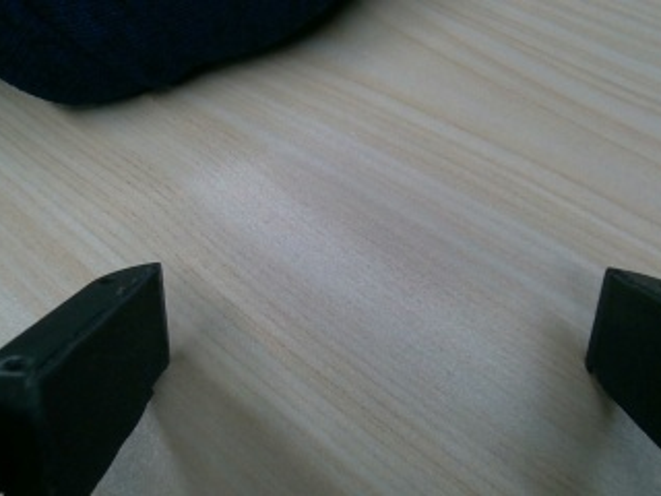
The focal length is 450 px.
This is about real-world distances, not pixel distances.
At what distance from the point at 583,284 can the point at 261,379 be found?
0.257ft

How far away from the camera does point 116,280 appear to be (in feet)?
0.241

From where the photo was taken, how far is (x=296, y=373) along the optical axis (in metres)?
0.098

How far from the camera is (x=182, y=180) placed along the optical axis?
12.1 cm

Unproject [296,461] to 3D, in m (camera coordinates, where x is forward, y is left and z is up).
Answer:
(0.090, 0.007, -0.043)

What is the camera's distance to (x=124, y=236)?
113 mm

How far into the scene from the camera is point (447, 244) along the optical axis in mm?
111

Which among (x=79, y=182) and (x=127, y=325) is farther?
(x=79, y=182)

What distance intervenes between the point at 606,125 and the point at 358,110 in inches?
2.83

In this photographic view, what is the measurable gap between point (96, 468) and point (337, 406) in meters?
0.047

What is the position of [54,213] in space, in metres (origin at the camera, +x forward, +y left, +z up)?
(0.116, 0.072, 0.009)

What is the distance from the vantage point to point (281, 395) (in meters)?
0.095

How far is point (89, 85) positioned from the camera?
12.5 centimetres

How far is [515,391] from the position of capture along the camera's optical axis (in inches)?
3.76

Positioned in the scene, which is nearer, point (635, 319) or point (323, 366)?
point (635, 319)

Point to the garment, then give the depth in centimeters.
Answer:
(102, 40), 11.5 centimeters

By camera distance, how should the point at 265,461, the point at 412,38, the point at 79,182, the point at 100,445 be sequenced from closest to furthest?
the point at 100,445 → the point at 265,461 → the point at 79,182 → the point at 412,38
